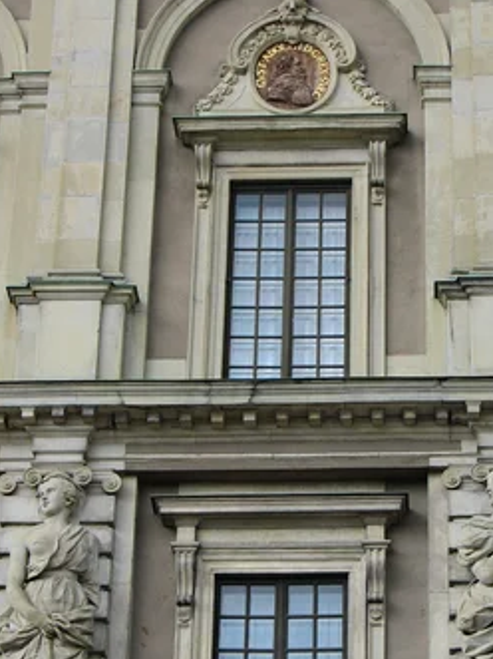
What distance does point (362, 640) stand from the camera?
23.8m

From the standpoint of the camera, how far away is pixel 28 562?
23911 millimetres

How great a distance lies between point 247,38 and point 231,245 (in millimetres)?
2734

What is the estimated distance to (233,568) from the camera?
24.4 metres

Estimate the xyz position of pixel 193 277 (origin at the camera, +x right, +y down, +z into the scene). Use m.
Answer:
(-0.57, -0.56, 26.35)

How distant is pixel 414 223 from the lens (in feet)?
86.9

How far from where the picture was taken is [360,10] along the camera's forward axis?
92.2 feet

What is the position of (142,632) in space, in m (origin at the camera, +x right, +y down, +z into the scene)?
(-1.04, 3.00, 24.10)

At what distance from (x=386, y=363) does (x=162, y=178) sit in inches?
137

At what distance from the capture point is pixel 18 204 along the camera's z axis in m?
26.9

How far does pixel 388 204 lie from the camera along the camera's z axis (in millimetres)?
26638

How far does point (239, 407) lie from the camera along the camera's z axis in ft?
81.2

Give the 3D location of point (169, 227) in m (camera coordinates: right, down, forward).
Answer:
(-0.84, -1.12, 26.70)

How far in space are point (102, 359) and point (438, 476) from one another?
149 inches

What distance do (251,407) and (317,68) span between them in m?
4.80

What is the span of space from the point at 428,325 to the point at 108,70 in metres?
4.88

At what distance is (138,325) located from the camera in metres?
26.0

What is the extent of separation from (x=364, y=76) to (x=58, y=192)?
376 cm
